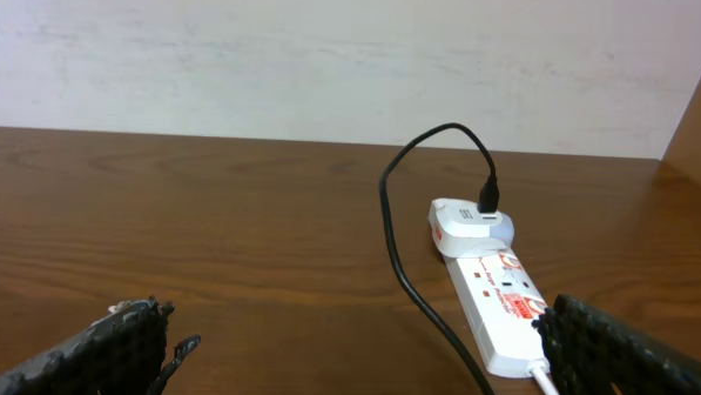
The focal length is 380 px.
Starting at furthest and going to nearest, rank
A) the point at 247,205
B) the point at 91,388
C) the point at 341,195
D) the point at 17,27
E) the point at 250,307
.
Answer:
the point at 17,27, the point at 341,195, the point at 247,205, the point at 250,307, the point at 91,388

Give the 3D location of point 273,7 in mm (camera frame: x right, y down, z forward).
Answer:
(-108, -264, 525)

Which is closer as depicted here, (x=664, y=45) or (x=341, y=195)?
(x=341, y=195)

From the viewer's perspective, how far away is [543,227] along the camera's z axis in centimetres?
45.7

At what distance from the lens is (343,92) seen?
590mm

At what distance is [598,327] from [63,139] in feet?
2.330

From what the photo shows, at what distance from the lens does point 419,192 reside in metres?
0.507

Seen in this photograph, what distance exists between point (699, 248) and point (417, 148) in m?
0.378

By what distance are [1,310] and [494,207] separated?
426 millimetres

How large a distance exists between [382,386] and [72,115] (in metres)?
0.617

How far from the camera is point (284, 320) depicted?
0.311m

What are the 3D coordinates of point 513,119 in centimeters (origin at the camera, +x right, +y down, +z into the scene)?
(26.7, -12.8, 62.2)

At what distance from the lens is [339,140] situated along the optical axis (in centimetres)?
63.0

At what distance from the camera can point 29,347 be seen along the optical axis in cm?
27.4

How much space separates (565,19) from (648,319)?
1.387 ft

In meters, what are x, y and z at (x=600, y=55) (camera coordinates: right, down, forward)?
(0.380, -0.215, 0.575)

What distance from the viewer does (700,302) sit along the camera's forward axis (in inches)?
14.39

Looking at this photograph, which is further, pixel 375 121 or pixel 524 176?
pixel 375 121

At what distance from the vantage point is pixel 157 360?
0.299ft

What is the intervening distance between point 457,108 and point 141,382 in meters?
0.598

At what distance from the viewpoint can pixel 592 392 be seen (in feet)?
0.245

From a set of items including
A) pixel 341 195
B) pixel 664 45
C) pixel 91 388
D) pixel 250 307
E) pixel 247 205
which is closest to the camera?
pixel 91 388

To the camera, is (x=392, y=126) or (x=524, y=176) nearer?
(x=524, y=176)
